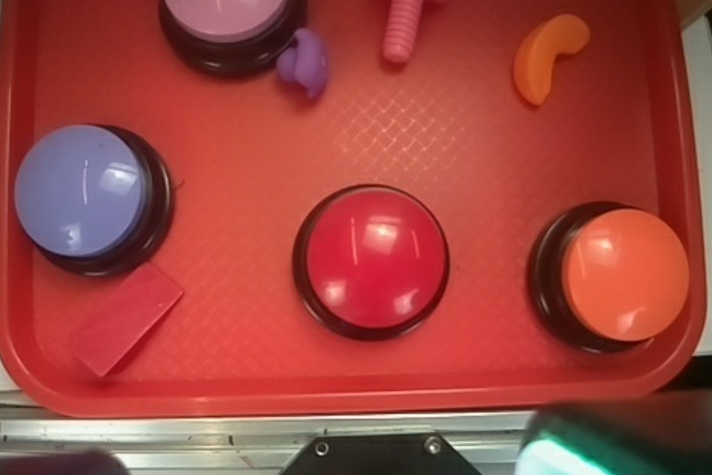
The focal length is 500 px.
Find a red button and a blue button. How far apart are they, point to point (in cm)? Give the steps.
Red button: at (371, 261), depth ≈ 27.0 cm
Blue button: at (85, 192), depth ≈ 27.0 cm
Offset in the image plane ≈ 16.1 cm
Depth offset = 27.0 - 27.0 = 0.0 cm
Straight-line distance = √(offset in the image plane² + depth offset²) = √(16.1² + 0.0²) = 16.1 cm
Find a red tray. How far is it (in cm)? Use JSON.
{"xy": [483, 143], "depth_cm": 29.9}
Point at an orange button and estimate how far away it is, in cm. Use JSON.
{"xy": [618, 277], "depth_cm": 26.3}
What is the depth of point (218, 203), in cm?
29.7
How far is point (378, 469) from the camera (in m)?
0.274
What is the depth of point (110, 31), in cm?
30.0
